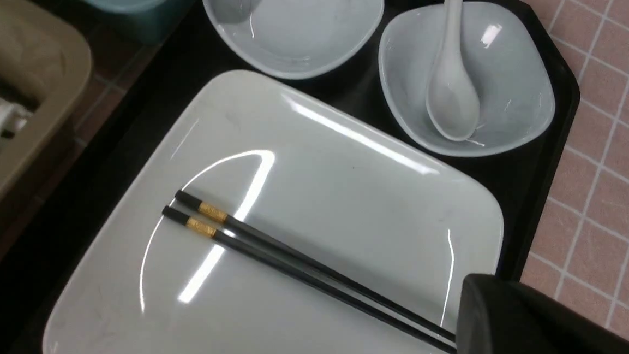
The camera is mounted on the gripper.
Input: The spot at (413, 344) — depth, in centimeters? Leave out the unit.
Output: 31.3
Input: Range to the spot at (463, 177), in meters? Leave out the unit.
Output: 0.346
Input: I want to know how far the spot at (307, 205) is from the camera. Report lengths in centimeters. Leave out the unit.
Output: 34.2
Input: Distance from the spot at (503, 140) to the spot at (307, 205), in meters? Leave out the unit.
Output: 0.152
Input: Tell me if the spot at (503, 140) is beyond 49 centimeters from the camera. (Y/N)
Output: N
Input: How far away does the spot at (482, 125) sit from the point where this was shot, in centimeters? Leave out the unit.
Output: 38.1
